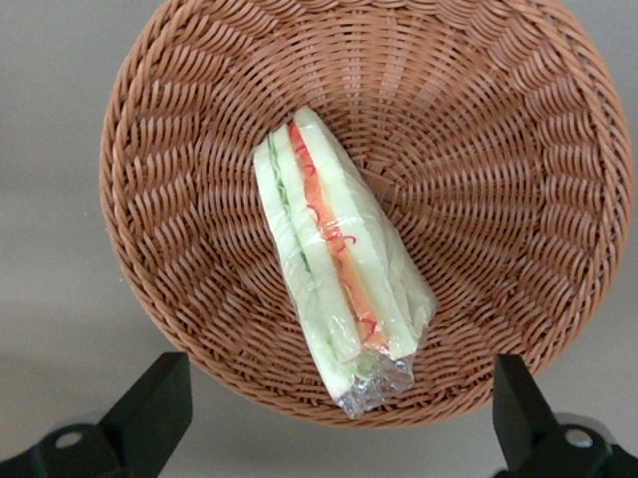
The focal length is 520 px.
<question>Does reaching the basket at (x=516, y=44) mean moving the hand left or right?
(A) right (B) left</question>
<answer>(A)</answer>
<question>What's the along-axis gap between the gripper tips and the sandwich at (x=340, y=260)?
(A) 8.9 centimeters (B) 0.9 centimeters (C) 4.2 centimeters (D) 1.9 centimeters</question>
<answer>(A)</answer>
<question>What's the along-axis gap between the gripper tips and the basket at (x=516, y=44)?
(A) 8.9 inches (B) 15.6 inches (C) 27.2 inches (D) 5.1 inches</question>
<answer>(D)</answer>
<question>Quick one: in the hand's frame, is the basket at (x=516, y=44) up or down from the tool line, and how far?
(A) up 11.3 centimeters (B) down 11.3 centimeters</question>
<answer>(A)</answer>
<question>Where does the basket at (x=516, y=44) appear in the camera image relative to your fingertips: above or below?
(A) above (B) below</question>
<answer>(A)</answer>
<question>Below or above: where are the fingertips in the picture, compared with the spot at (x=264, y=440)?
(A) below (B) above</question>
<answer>(B)</answer>
